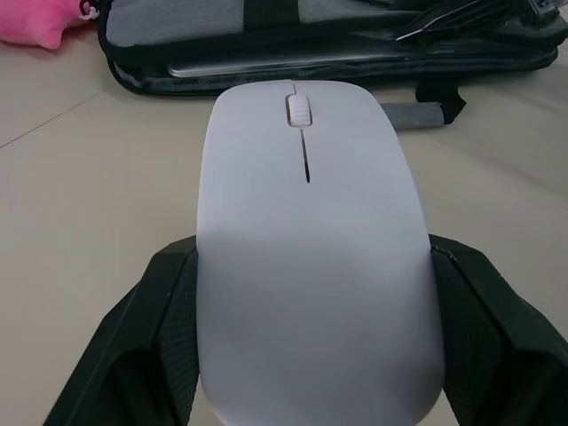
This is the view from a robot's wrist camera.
### distance camera the spot at (11, 41)
[inches]
Around 13.5 in

### distance from camera to the spot at (100, 89)? [inches]
Around 12.2 in

### How far is the spot at (232, 172) from me, looking through this camera? [inches]
Around 3.6 in

### Tell me the distance between the camera and the spot at (169, 319). [inches]
Around 2.5 in

### Work out how far the spot at (276, 358) is from the camera's viewpoint. [inches]
Around 2.9 in

